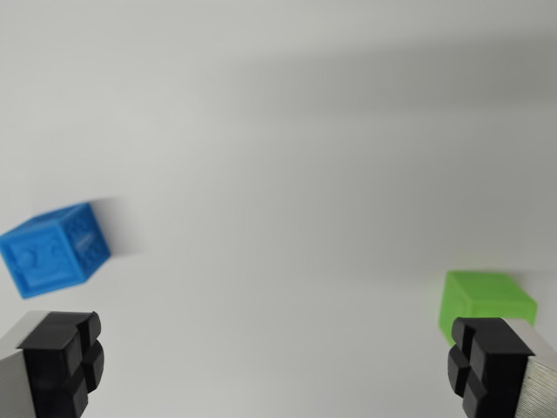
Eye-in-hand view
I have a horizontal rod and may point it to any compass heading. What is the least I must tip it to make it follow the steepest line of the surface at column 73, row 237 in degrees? 89°
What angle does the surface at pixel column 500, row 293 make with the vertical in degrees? 1°
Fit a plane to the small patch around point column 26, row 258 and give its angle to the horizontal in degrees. 2°
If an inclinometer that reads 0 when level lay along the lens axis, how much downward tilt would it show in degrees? 73°
